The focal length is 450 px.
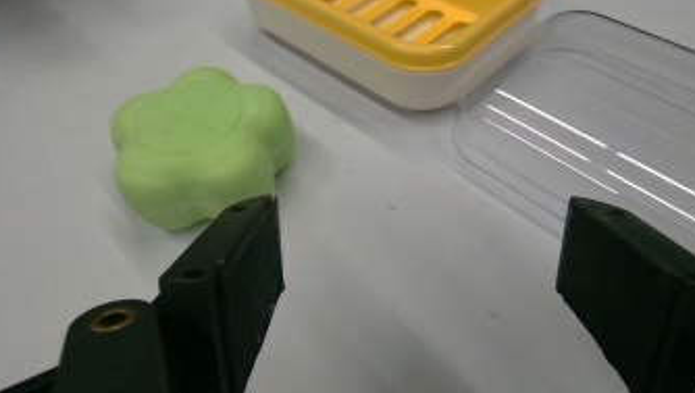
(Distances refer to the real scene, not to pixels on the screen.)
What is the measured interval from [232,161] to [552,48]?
0.168 meters

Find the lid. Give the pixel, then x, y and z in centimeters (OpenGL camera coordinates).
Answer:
(650,136), at (12.8, 2.6, -18.1)

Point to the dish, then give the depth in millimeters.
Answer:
(394, 17), 239 millimeters

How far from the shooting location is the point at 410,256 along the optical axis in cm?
16.0

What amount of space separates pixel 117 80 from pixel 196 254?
19.8 centimetres

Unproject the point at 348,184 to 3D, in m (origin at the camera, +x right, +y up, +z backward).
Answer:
(0.001, 0.005, -0.183)

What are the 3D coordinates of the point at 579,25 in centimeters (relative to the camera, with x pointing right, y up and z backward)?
(12.2, 9.0, -23.1)

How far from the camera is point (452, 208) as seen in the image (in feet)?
0.558

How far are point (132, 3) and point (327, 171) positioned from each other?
0.608 feet

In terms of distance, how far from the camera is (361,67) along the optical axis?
0.195 m

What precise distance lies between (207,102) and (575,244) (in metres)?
0.130

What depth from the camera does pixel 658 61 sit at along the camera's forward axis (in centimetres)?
20.9

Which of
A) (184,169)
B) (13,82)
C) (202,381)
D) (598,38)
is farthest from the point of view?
(13,82)

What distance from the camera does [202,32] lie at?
0.842ft

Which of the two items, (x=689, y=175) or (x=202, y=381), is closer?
(x=202, y=381)

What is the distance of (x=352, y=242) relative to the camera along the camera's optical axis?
0.166m

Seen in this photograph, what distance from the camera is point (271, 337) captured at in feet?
0.483

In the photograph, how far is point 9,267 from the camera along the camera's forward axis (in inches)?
6.89
